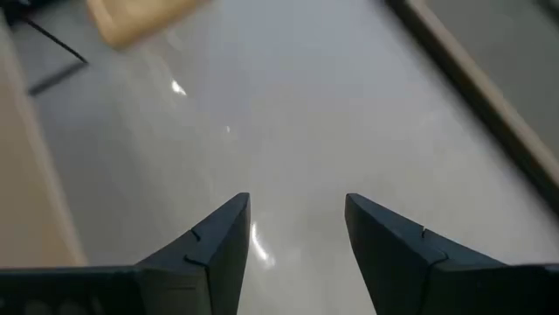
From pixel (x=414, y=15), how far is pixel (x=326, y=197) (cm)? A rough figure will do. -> The distance is about 28 centimetres.
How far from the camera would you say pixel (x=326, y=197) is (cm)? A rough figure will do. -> The camera is 36 centimetres from pixel (x=326, y=197).
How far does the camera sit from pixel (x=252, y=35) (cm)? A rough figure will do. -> Around 42 centimetres.
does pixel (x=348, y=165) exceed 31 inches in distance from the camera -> Nope.
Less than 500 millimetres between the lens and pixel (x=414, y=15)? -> Yep.
